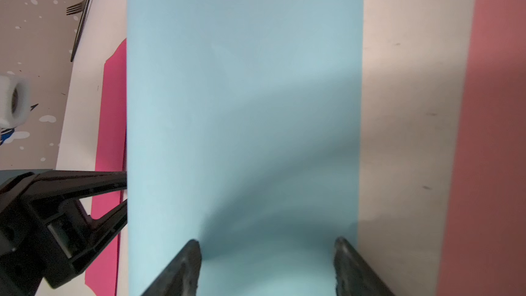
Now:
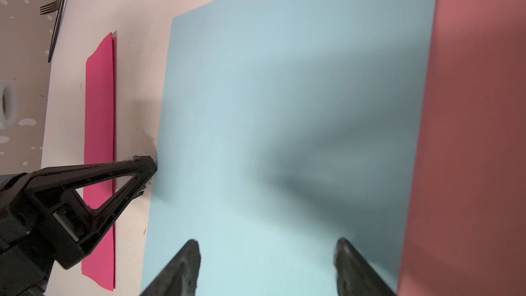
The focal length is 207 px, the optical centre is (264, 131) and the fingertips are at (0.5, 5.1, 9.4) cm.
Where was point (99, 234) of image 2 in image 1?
[95, 251]
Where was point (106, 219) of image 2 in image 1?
[104, 235]
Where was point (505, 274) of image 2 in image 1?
out of view
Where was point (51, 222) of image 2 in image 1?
[44, 235]
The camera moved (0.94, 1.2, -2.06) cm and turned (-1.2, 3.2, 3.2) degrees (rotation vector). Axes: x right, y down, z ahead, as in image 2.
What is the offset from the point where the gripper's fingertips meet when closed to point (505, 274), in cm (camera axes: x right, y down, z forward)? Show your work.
Same point in image 1: out of view, so can't triangulate
Depth by eye ≈ 7.7 cm
Right of the camera ≈ 9.0 cm
Down from the camera ≈ 5.0 cm
Offset = (right, down, depth) - fingertips = (9.0, 5.0, 7.7) - (0.5, 5.1, 9.4) = (8.5, -0.1, -1.7) cm
Between the fingers? no
